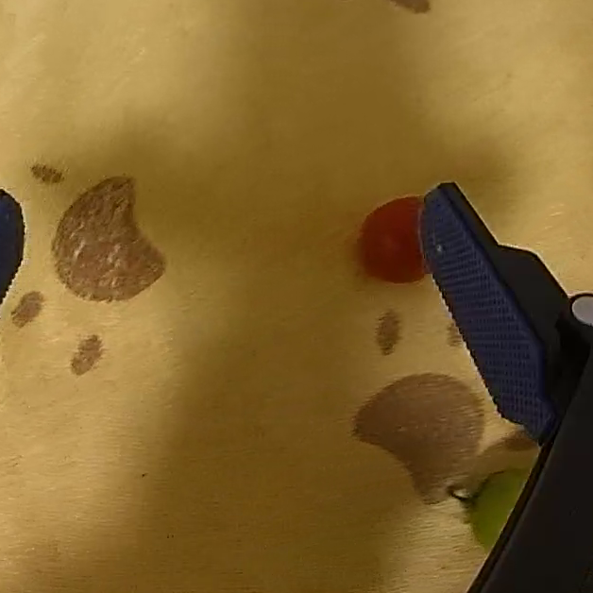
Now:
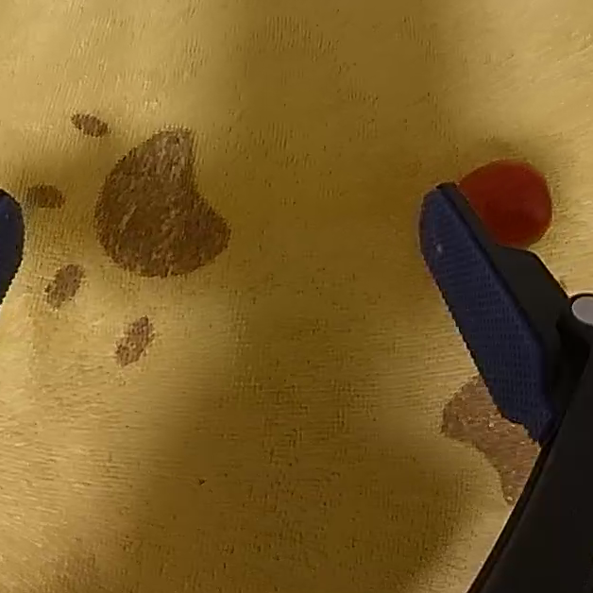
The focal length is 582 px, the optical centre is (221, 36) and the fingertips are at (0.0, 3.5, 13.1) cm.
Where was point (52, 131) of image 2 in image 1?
[15, 179]
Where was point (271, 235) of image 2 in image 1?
[201, 265]
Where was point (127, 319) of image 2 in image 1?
[79, 337]
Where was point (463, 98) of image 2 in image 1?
[379, 140]
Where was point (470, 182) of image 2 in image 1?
[379, 217]
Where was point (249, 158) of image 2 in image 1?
[184, 198]
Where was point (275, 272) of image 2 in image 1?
[205, 296]
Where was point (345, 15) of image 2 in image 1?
[271, 71]
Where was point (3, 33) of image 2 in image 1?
out of view
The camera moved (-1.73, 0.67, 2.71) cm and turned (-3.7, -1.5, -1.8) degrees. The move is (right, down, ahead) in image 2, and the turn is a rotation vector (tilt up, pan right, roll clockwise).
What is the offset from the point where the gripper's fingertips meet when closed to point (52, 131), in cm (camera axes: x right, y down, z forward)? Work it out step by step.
In image 1: (15, 179)
Lens distortion: too large to triangulate
Depth by eye ~ 16.9 cm
Right of the camera ~ -5.1 cm
Down from the camera ~ 2.9 cm
Offset = (right, down, depth) - fingertips = (-5.1, 2.9, 16.9) - (0.0, 3.5, 13.1) = (-5.1, -0.6, 3.8) cm
Would the fingertips close on that exact spot? no
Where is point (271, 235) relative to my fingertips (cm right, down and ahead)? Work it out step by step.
In image 1: (201, 265)
Lens distortion: noticeable, but triangulation still works here
Corrected for the turn = (201, 265) rotated by (3.7, 1.5, 1.8) degrees = (210, 222)
Parallax in x = 210 - 271 = -61 px
Pixels from centre = 210 - 221 = -11 px
Depth = (focal length * move right - pixels from centre * move ahead) / parallax = (582 * (-1.73) - (-11) * 2.71) / (-61) = (-1006.86 - (-29.81)) / (-61) = -977.05 / (-61) = 16.0 cm
Right of the camera ~ 1.4 cm
Down from the camera ~ 5.8 cm
Offset = (right, down, depth) - fingertips = (1.4, 5.8, 16.0) - (0.0, 3.5, 13.1) = (1.4, 2.3, 2.9) cm
Would the fingertips close on that exact spot? no
